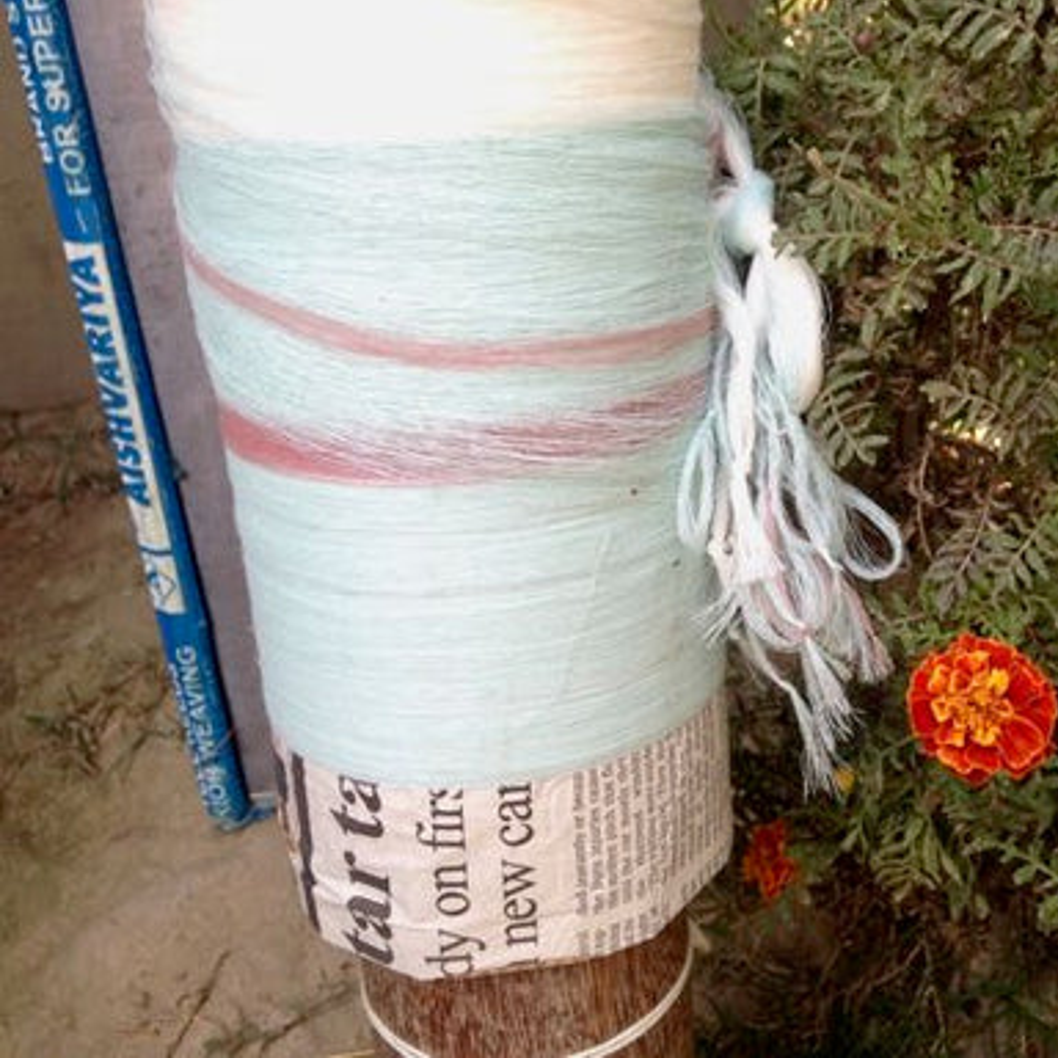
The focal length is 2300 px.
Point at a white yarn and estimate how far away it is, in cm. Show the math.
Location: (778, 478)
Opposite edges: (712, 92), (827, 781)
Size in the image = √((827 − 712)² + (781 − 92)²) = 699 px
True size ≈ 19.3 cm
Depth = focal length × true size / size in the image = 2300 × 19.3 / 699 = 63.5 cm
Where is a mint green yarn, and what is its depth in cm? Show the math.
Location: (464, 227)
Opposite edges: (183, 221), (706, 232)
Size in the image = √((706 − 183)² + (232 − 221)²) = 523 px
True size ≈ 13.1 cm
Depth = focal length × true size / size in the image = 2300 × 13.1 / 523 = 57.6 cm
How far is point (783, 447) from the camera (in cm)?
63.8
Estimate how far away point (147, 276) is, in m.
0.82
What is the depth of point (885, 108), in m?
0.62
